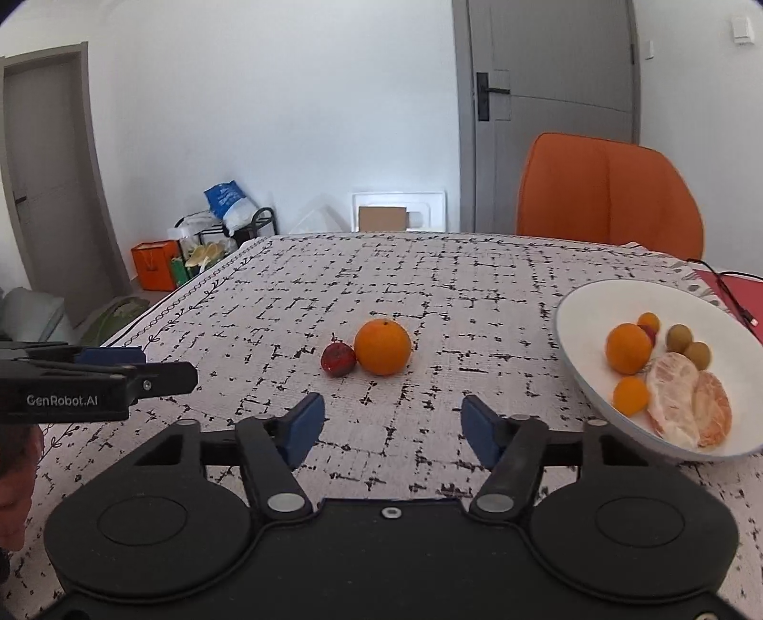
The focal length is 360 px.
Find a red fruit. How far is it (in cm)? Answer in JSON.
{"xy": [337, 360], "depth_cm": 25.3}
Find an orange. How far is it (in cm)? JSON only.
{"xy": [382, 343], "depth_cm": 24.2}
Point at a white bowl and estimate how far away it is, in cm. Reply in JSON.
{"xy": [594, 308], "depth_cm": 26.6}
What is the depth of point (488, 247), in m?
0.46
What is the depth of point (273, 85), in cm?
150.2
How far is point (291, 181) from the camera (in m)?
1.77
